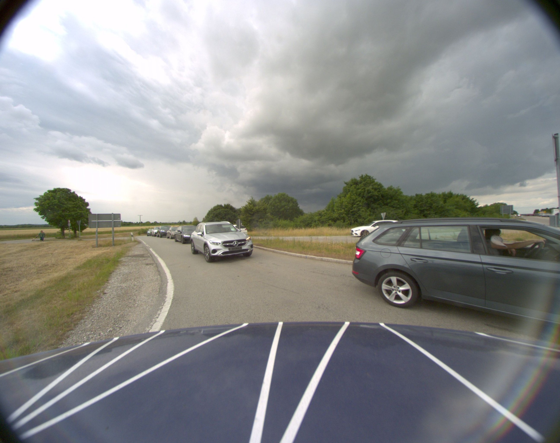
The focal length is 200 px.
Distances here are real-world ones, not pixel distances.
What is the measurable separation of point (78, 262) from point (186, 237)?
6.21 m

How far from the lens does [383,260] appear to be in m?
3.40

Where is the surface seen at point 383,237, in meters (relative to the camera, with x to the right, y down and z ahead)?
(1.85, 0.25, 3.56)

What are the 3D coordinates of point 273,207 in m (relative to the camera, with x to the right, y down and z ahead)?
(-1.55, -3.38, 40.41)

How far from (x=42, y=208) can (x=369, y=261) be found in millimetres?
45385

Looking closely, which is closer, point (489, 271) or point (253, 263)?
point (489, 271)

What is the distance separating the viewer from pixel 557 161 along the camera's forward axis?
14.8 ft

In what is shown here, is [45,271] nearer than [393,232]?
No

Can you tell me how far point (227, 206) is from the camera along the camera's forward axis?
60.0 meters

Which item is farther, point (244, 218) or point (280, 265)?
point (244, 218)

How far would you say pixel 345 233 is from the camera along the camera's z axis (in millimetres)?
22561

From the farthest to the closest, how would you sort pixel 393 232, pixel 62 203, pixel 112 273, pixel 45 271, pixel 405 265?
pixel 62 203, pixel 45 271, pixel 112 273, pixel 393 232, pixel 405 265

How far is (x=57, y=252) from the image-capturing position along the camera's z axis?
15405 mm

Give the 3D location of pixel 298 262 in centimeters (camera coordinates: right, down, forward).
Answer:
(65, 149, 760)

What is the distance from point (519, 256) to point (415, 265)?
61.3 inches

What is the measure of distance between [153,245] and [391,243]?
18041 mm

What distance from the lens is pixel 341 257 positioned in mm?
7296

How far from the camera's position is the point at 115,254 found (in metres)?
12.8

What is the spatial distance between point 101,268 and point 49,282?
2.06 m

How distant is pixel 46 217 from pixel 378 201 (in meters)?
54.3

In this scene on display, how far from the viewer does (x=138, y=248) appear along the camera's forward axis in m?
14.8

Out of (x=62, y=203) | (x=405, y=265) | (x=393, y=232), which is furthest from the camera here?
(x=62, y=203)

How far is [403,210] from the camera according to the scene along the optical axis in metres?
31.9
